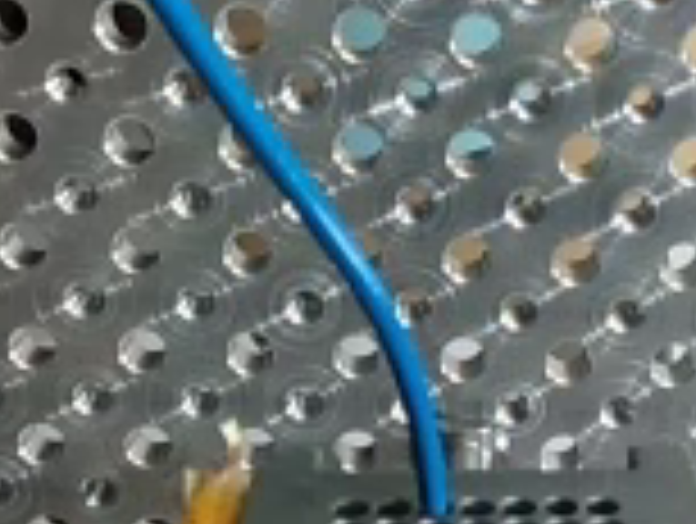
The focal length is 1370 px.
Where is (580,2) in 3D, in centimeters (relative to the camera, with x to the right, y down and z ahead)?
(4.0, -4.4, 23.4)

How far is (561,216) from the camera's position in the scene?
247 millimetres

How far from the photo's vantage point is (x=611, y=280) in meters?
0.25

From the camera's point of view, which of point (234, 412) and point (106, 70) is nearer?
point (106, 70)

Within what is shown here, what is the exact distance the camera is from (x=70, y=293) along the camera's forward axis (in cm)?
25.8

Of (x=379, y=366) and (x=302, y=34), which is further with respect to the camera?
(x=379, y=366)

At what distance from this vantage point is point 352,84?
0.24m

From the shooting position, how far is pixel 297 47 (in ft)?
0.78

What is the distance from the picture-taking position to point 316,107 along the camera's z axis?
242 mm

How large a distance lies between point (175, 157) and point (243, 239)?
19 millimetres

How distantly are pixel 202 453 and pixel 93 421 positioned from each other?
0.070ft

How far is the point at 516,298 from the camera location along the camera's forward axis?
25.3 centimetres

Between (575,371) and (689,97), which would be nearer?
(689,97)

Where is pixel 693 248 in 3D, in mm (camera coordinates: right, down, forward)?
(64, -3, 248)

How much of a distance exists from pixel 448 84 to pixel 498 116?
0.01 metres

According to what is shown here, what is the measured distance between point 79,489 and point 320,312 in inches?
2.38

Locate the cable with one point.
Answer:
[234,93]

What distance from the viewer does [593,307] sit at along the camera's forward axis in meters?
0.25
